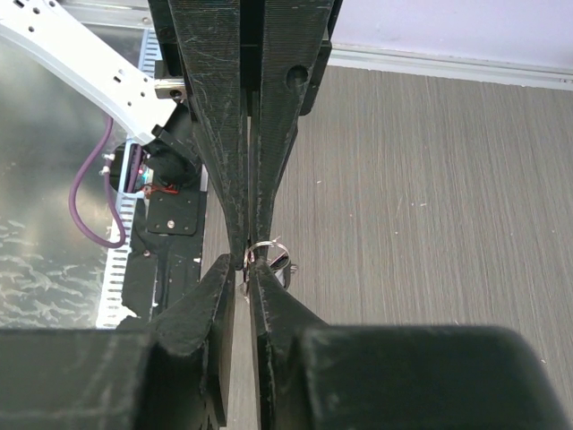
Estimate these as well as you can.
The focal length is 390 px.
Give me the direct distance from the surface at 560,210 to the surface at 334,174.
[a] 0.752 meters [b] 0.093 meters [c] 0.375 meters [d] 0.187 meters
[c] 0.375 meters
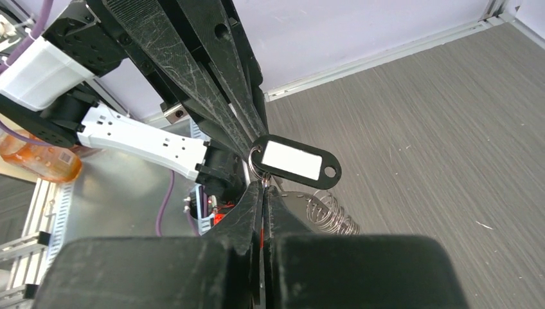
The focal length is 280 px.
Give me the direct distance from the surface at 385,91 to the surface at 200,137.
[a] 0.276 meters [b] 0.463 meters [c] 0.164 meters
[b] 0.463 meters
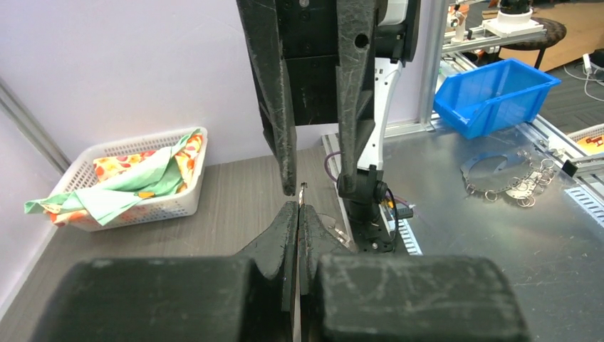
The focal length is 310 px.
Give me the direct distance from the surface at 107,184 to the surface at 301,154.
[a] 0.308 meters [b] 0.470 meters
[b] 0.470 meters
